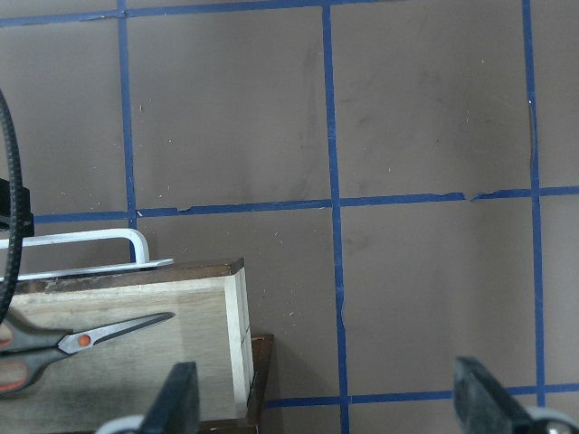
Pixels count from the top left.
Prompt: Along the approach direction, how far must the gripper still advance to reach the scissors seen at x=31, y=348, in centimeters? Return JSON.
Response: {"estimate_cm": 16.4}

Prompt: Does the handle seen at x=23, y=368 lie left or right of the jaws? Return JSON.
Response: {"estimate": "left"}

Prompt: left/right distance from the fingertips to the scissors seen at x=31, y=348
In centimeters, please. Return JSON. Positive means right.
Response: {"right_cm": -22.0}

